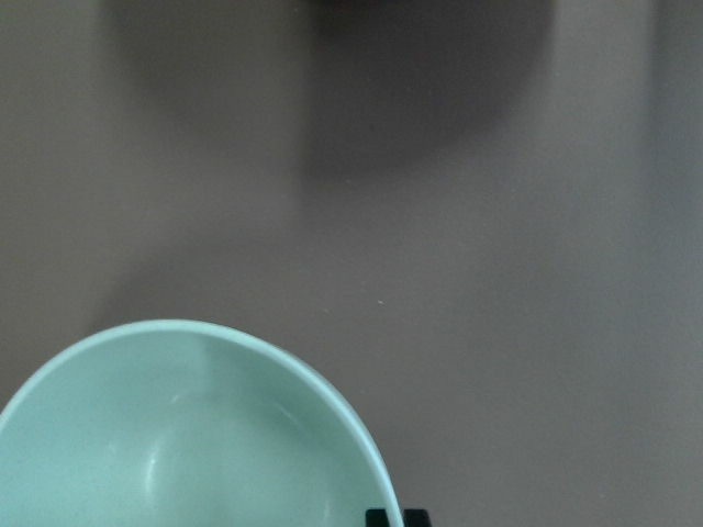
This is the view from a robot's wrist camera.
1. How far back from the lens is the surface at (288,108) (centimetres)? Digits only.
21.8
2. For this image, is the camera closer to the surface at (92,492) or not, when compared with the surface at (374,77)? Answer yes or no.
Yes
3. I need the actual distance from the surface at (92,492) to the surface at (478,362), not the on-screen one. Give it in centimetres. Digits only.
15.3
4. Please tell me the depth of the surface at (685,237) as seen from the camera. Give it in centimetres. Digits only.
21.3
5. Please tell me the depth of the surface at (521,146) as seen from the camera. Give it in centimetres. Digits only.
21.6
6. What's the length of the vector from the surface at (288,108) to the surface at (521,146) (centimetres)? Digits only.
10.1
7. What's the z-distance of the surface at (457,210) from the camera (centimetres)? Digits only.
21.4
